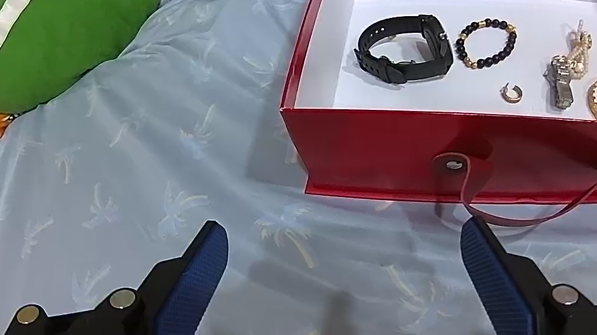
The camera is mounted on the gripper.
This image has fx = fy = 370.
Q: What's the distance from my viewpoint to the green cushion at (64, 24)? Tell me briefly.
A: Maybe 370 mm.
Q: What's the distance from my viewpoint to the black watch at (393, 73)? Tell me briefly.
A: Maybe 299 mm.
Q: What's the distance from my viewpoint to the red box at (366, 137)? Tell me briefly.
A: Maybe 201 mm.
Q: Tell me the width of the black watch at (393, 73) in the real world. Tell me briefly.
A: My estimate is 77 mm.
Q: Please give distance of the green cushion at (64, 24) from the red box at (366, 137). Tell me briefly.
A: Approximately 436 mm.
